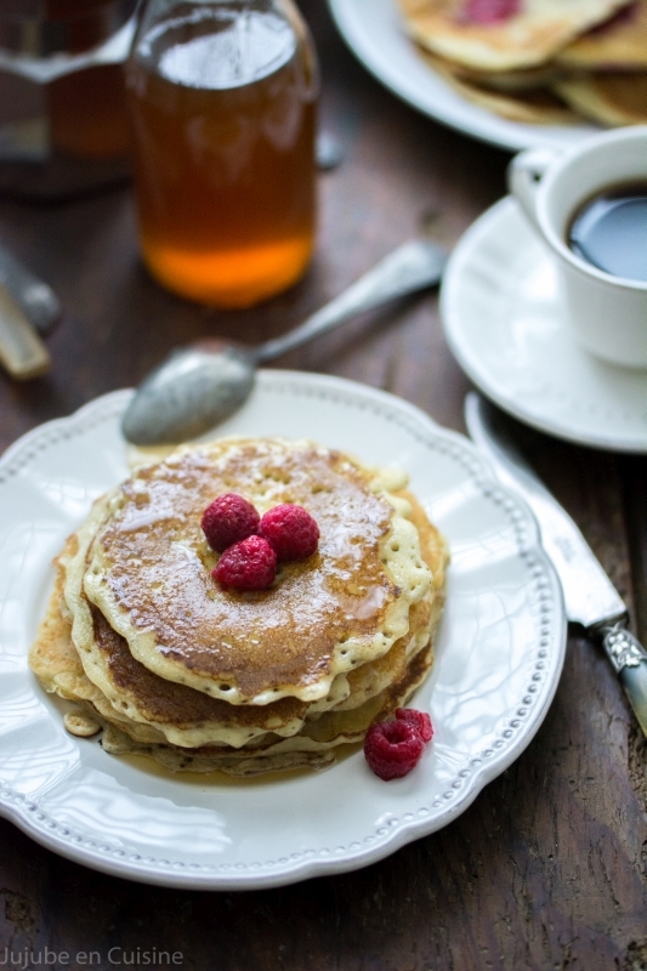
Hey, how wide's the raspberry on plate at (x=392, y=748)?
~1.8 cm

Which is closest to the camera between the raspberry on plate at (x=392, y=748) and the white coffee cup at (x=552, y=217)?
The raspberry on plate

Is the width of the pancake at (x=200, y=713) above 9 cm? Answer yes or no.
Yes

Where along the depth axis is the pancake at (x=200, y=713), counting from the camera?
~47.7 cm

How distant is the raspberry on plate at (x=392, y=748) from the spoon handle at (x=365, y=295)?
~23.1 cm

